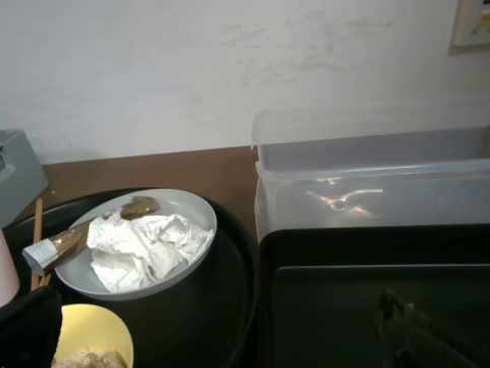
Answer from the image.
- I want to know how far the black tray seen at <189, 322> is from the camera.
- That's 0.29 metres.
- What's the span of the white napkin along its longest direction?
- It comes to about 0.11 metres.
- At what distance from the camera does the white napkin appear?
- I'd say 0.31 metres.
